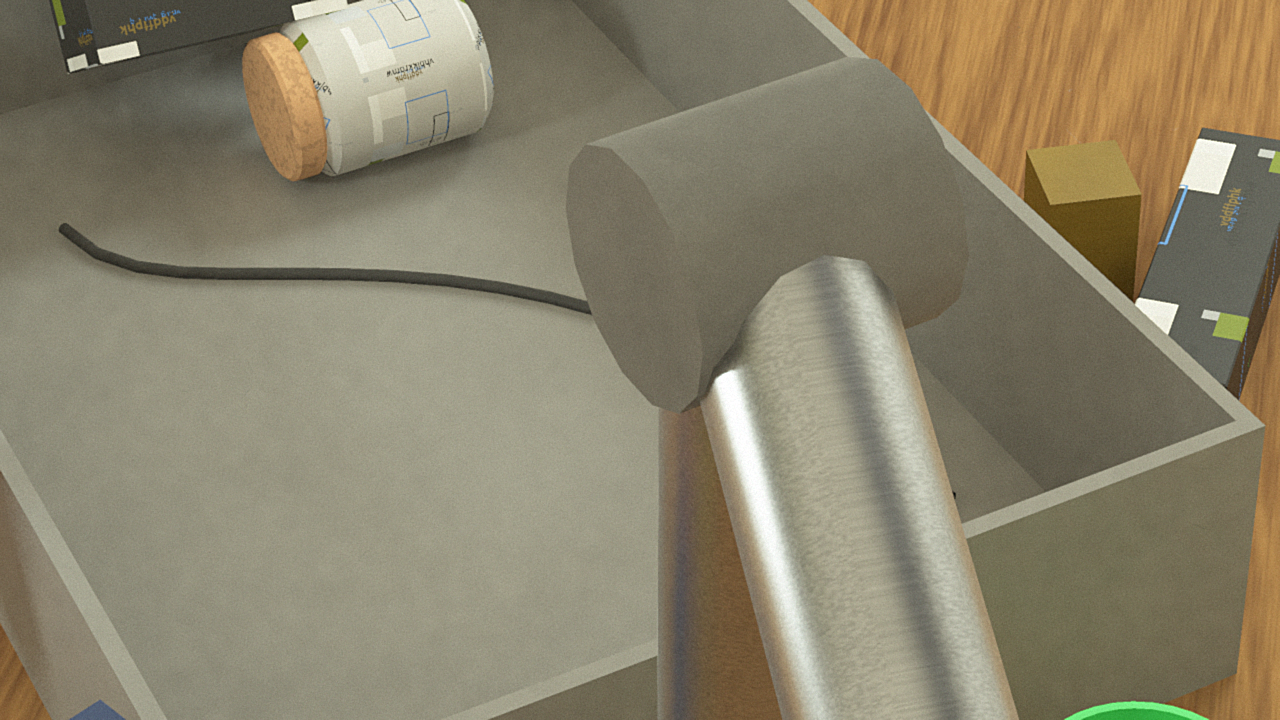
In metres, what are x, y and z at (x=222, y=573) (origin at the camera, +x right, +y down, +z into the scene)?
(-0.164, 0.084, 1.266)

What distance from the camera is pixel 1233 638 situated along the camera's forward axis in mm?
1196

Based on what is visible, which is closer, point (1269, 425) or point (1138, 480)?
point (1138, 480)

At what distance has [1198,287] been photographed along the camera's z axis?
4.366 feet

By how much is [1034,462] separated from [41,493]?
0.401m

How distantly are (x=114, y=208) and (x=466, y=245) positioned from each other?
16.5 cm

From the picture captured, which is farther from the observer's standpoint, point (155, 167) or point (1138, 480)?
point (155, 167)

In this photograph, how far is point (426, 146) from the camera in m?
1.478

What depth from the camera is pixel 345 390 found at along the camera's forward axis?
1.355 meters

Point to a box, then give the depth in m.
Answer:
[1219,254], 1.348 m

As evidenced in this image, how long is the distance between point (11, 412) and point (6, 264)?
0.350 ft

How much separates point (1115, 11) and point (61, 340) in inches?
21.31

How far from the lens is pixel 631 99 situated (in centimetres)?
152.2

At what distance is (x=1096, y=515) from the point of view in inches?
44.04

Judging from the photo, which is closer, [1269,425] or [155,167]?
[1269,425]

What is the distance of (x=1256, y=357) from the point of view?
135.9cm

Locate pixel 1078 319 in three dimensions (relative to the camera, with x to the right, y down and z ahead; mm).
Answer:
(166, -15, 1220)

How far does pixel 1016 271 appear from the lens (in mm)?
1254
